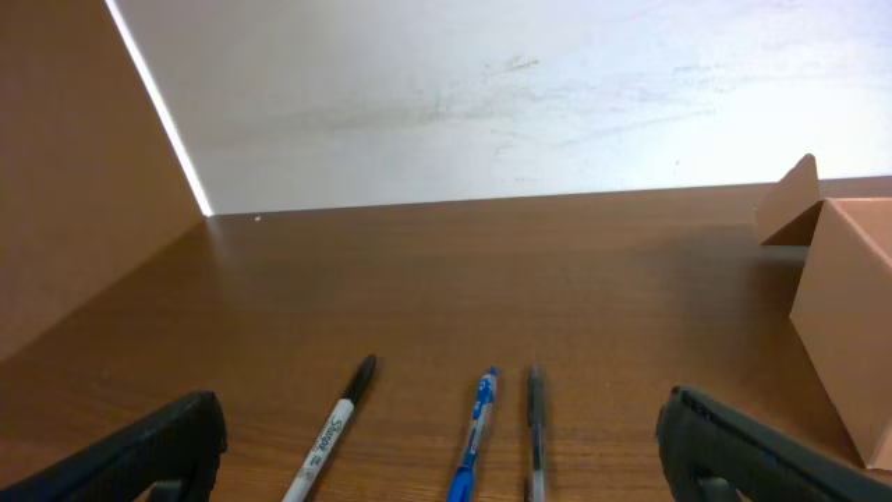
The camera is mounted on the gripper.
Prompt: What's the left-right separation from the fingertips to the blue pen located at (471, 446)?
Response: 16 mm right

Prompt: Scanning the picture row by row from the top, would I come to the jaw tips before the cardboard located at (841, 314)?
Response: no

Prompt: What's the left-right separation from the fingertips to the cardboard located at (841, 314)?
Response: 235 mm right

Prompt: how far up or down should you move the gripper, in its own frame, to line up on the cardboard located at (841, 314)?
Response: 79 mm down

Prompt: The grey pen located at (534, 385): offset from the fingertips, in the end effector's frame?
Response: 61 mm right / 147 mm down / 169 mm forward

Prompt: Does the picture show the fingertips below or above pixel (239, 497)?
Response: above

